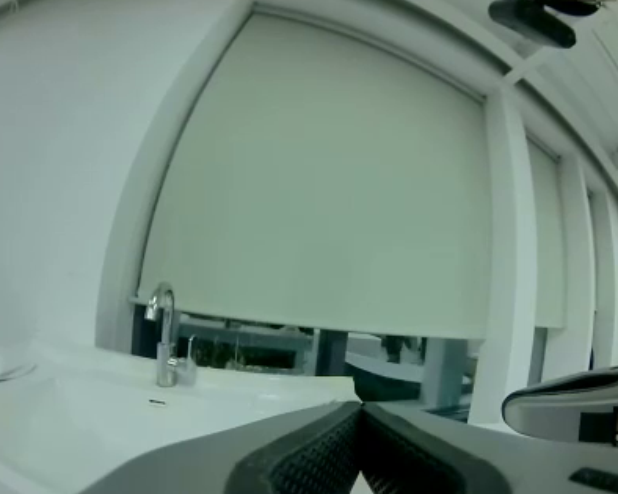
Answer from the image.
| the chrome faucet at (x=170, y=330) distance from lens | 21.1 in |
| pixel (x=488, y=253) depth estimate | 40.3 in |
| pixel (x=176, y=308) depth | 30.3 in |
